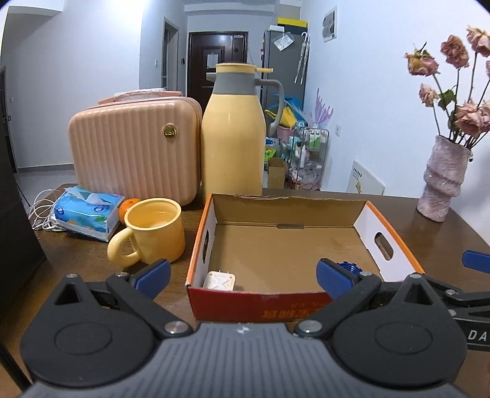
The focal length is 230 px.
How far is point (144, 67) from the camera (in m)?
2.189
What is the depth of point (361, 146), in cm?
136.8
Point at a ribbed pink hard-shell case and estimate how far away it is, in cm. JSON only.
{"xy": [135, 153], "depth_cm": 42.2}
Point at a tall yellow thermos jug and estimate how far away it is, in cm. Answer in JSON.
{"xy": [233, 135], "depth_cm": 42.5}
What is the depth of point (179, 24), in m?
3.050
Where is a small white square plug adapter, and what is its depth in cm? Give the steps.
Pixel: (219, 281)
Edge pixels: (204, 279), (234, 283)
Size in the image = √((234 - 204)² + (283 - 279)²) = 30 px
Real size ≈ 4.0 cm
Distance = focal length · real size / size in the image = 230 · 4.0 / 30 = 30.7 cm
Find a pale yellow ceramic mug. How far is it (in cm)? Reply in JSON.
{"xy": [153, 233], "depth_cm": 31.7}
